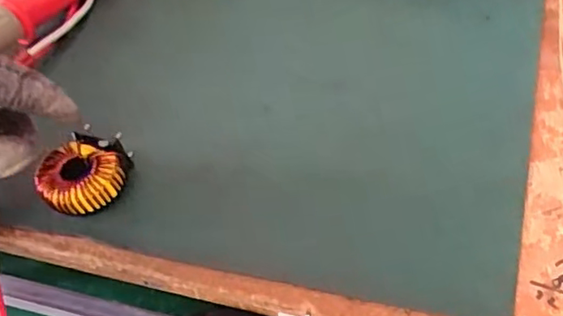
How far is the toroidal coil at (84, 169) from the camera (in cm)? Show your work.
Opposite edges: (34, 173), (130, 172)
Actual size ≈ 5.9 cm
Apparent size = √((130 − 34)² + (173 − 172)²) = 96 px
Focal length ≈ 590 px
Distance from the camera = focal length × actual size / apparent size = 590 × 5.9 / 96 = 36.3 cm
